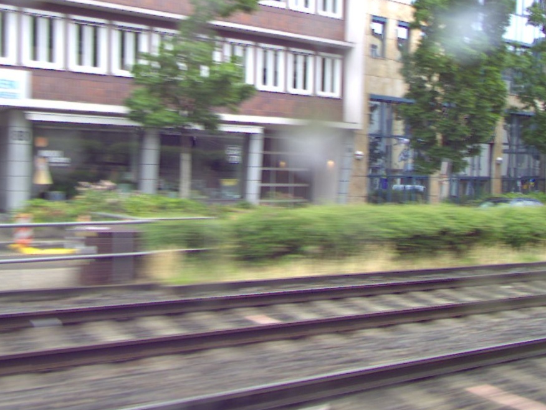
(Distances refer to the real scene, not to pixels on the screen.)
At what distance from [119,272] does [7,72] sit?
11.7m

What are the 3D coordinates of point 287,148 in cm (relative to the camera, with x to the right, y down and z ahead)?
(58, -244, 2764)

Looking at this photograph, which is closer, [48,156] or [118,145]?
[48,156]

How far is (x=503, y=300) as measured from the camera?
8818 millimetres

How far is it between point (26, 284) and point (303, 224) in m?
4.89

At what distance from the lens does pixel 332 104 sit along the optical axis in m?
26.5

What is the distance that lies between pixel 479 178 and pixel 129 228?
28456mm

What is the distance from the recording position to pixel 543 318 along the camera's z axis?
786 centimetres

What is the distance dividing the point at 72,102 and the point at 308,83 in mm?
10507

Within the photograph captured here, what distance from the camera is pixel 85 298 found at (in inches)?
292

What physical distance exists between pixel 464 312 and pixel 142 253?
451cm

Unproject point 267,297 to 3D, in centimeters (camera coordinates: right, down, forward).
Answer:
(-10, 118, 820)

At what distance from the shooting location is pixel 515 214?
14599 mm

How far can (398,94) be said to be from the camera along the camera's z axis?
94.6 feet

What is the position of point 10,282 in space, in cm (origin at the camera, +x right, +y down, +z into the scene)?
(-322, 91, 719)

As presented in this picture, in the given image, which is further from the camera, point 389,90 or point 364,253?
point 389,90

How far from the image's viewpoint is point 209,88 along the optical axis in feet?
57.2

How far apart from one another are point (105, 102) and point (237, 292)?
13236 millimetres

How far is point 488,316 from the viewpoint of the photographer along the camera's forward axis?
7.77 meters

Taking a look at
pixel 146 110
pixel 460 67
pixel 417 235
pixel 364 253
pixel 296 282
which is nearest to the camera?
pixel 296 282

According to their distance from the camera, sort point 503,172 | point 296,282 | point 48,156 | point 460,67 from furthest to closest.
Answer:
point 503,172
point 460,67
point 48,156
point 296,282

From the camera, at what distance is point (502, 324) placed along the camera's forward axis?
24.4 feet

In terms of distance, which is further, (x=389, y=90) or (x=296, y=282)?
(x=389, y=90)
